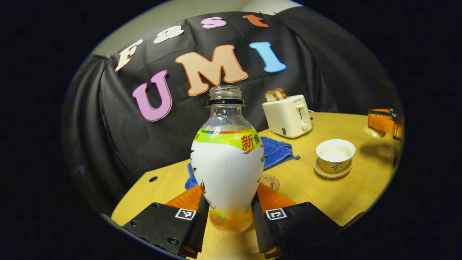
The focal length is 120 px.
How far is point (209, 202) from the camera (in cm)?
9.0
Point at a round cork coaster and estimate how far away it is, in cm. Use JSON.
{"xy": [268, 180], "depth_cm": 23.1}
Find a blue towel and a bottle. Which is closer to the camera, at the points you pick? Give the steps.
Blue towel: pixel (278, 149), depth ≈ 33.1 cm
Bottle: pixel (226, 148), depth ≈ 7.6 cm
Compare the depths: 7.6 < 33.1
Answer: bottle
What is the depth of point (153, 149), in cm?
63.6
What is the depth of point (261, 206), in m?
0.079
